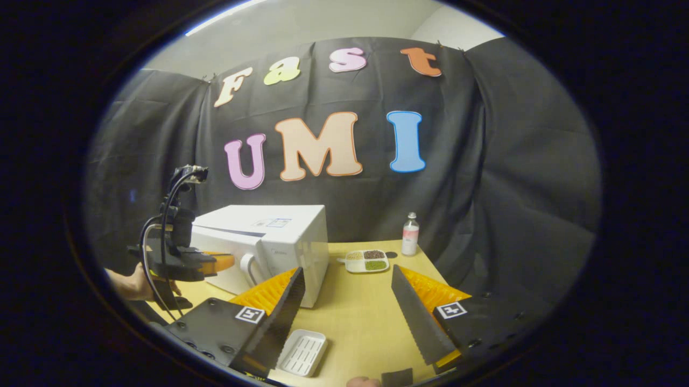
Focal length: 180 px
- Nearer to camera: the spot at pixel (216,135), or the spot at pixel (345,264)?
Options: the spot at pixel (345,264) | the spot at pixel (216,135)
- the spot at pixel (345,264)
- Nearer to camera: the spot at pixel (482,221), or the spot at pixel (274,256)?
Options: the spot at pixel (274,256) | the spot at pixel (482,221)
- the spot at pixel (274,256)
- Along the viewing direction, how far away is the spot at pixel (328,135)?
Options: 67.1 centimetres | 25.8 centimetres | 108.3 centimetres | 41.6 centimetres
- 67.1 centimetres
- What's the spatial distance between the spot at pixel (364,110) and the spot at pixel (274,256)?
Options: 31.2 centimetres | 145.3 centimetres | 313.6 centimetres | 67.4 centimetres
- 67.4 centimetres
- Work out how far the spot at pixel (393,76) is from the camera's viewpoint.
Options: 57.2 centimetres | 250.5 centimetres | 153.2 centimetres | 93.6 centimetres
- 57.2 centimetres
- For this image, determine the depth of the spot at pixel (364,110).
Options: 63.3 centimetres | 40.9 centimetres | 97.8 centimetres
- 63.3 centimetres
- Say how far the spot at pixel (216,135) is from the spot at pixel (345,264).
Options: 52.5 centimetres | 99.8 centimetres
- 99.8 centimetres
